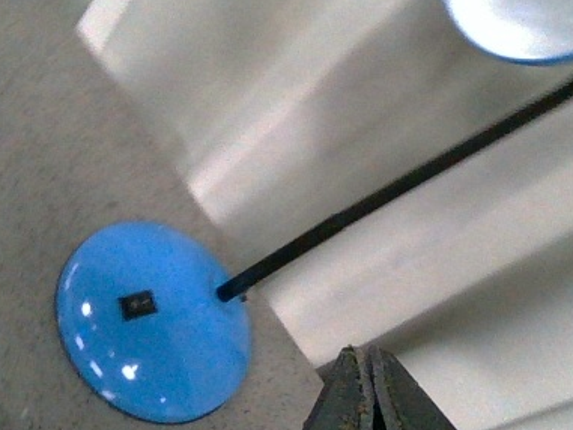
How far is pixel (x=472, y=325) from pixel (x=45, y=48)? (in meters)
My estimate is 0.386 meters.
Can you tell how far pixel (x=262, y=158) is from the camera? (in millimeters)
Around 444 millimeters.
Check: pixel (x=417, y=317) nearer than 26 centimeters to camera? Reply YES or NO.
NO
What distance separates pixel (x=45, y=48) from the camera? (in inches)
It's roughly 18.6 inches from the lens.
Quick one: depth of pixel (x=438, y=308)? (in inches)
Somewhere near 16.6 inches.
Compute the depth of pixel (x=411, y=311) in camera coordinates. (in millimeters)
Roughly 427 millimeters from the viewpoint.
